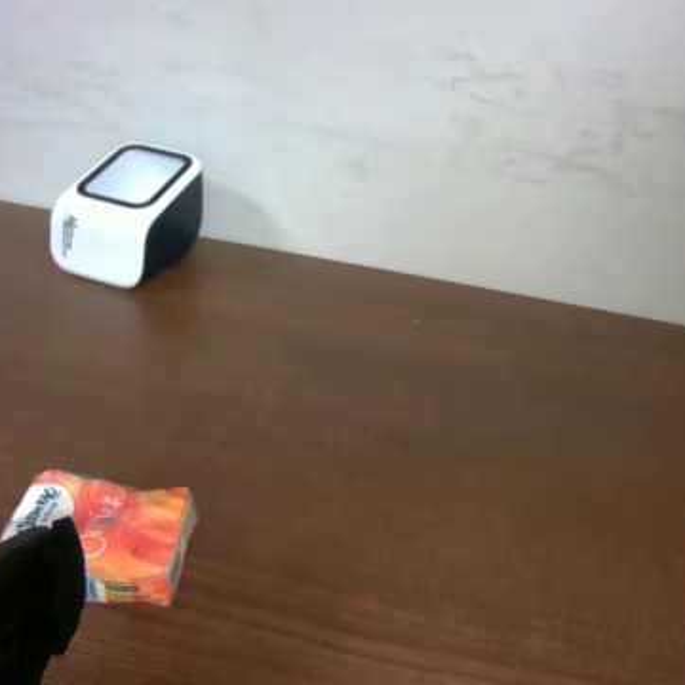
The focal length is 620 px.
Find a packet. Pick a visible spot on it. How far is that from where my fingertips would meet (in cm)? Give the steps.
Where the fingertips would meet: at (371, 567), depth ≈ 9.5 cm
Packet: at (136, 524), depth ≈ 27.5 cm
Forward = object depth - fingertip depth = 27.5 - 9.5 = 18.0 cm
Right of the fingertips ≈ -10.6 cm
Down from the fingertips ≈ 4.7 cm
Straight-line distance = sqrt(forward^2 + right^2 + down^2) = sqrt(18.0^2 + (-10.6)^2 + 4.7^2) = 21.4 cm
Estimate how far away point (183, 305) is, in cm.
50.9
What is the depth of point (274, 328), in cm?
49.8
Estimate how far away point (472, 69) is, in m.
0.536
